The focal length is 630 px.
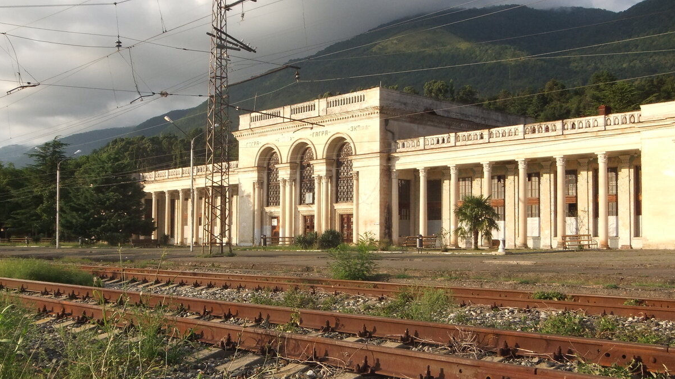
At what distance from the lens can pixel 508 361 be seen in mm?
6969

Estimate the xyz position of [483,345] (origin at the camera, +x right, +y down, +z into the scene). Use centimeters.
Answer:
(171, 183, 741)

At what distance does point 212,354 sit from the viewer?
24.5ft

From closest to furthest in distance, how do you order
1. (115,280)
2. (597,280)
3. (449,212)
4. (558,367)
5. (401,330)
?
1. (558,367)
2. (401,330)
3. (597,280)
4. (115,280)
5. (449,212)

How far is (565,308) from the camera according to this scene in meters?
10.5

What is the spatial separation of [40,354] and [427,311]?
5296 mm

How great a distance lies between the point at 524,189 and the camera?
3310cm

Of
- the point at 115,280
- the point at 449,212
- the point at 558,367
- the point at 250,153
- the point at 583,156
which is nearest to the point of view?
the point at 558,367

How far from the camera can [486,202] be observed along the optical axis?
2928 cm

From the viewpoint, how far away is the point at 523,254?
27096mm

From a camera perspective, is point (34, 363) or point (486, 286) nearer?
point (34, 363)

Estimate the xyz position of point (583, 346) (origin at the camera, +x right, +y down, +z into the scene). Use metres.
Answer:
(2.61, 1.67, 6.71)

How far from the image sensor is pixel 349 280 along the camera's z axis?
16.5m

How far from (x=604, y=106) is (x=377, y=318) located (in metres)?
28.9

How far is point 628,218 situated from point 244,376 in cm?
2844

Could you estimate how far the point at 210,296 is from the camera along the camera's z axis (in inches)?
577

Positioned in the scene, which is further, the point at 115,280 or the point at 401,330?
the point at 115,280

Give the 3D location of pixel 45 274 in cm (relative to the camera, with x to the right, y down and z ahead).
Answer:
(-815, 239, 1767)

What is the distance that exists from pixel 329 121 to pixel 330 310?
99.2 feet

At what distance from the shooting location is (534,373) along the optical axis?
17.1 feet

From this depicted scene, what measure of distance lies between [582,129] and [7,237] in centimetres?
5755

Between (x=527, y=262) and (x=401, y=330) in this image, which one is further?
(x=527, y=262)

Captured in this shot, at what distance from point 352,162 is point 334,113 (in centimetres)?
334
